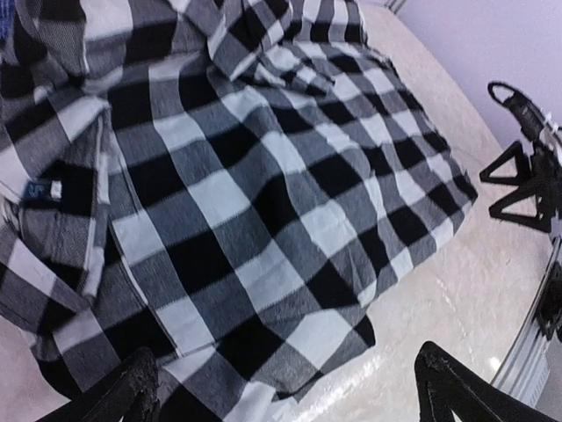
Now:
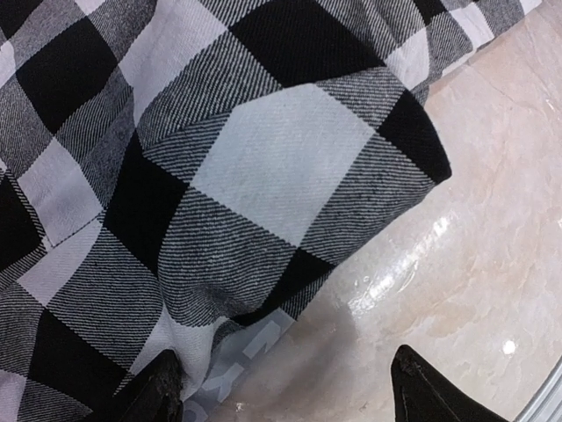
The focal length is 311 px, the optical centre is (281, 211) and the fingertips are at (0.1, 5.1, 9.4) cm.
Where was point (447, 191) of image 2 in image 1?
[373, 350]
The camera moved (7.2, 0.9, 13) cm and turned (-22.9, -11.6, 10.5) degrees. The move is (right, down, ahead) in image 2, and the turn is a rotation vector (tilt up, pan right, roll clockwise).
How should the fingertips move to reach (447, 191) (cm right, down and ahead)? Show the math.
Same point in image 1: (373, 350)
Lens distortion: too large to triangulate
Depth by eye ≈ 12.6 cm
Right of the camera ≈ 7.5 cm
Down from the camera ≈ -0.9 cm
Offset = (right, down, depth) - fingertips = (7.5, -0.9, 12.6) - (0.1, 5.1, 9.4) = (7.4, -6.0, 3.2) cm
Would the fingertips close on that exact spot? no
